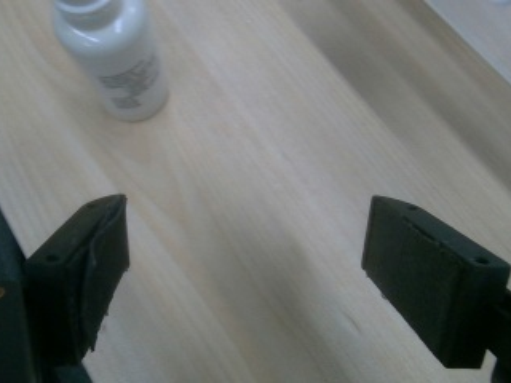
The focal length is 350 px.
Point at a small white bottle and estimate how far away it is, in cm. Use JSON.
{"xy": [102, 27], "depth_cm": 10.3}
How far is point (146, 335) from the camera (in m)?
0.134
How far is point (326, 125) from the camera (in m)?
0.151
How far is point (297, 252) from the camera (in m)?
0.139
